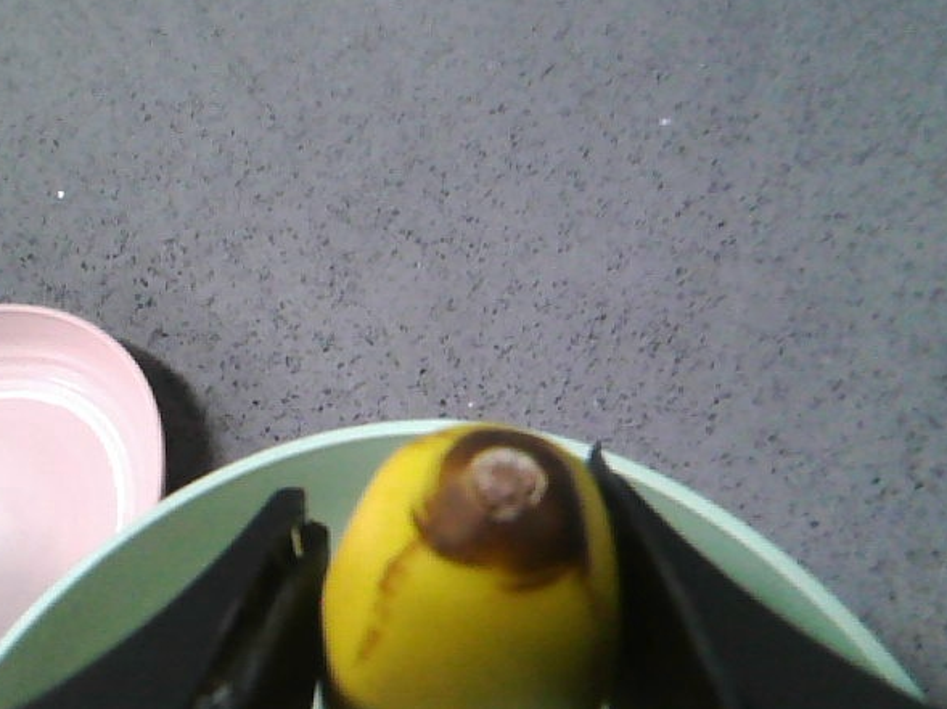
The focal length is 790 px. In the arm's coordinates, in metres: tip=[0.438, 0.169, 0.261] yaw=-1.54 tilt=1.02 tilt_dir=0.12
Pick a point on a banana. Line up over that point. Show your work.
Banana: pixel (465, 651)
Spot straight below the gripper: (456, 544)
Gap right in the picture ≈ 0.005 m
Gap up in the picture ≈ -0.023 m
Picture right, in the arm's axes = (cos(yaw), sin(yaw)) = (cos(-1.54), sin(-1.54)) = (0.031, -1.000)
Picture up, in the arm's axes = (-sin(yaw), cos(yaw)) = (1.000, 0.031)
Move = gap right * picture right + gap up * picture up = 0.005 * (0.031, -1.000) + (-0.023) * (1.000, 0.031) = (-0.023, -0.006) m
Goal = tip + move = (0.438, 0.169) + (-0.023, -0.006) = (0.415, 0.163) m
Distance to move = sqrt((-0.023)^2 + (-0.006)^2) = 0.024 m
Already lined up (within 0.02 m)? 0.024 >= 0.02, so no
